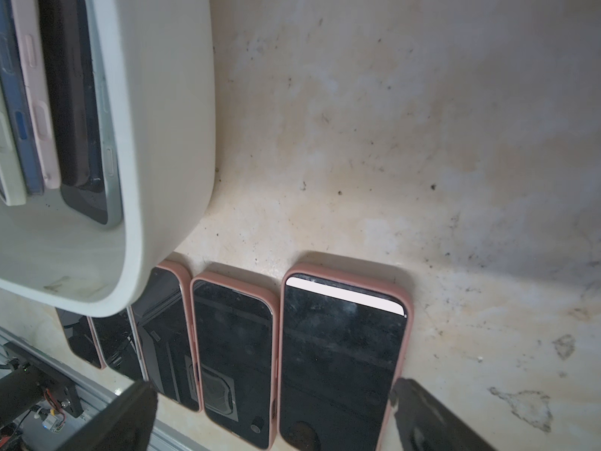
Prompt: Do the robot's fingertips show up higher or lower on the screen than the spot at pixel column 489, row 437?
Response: higher

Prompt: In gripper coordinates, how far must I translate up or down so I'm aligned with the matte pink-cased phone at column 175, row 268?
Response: down: 21 mm

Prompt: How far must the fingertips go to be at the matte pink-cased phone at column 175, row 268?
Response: 130 mm

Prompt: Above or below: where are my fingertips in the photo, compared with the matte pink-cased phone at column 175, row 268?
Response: below

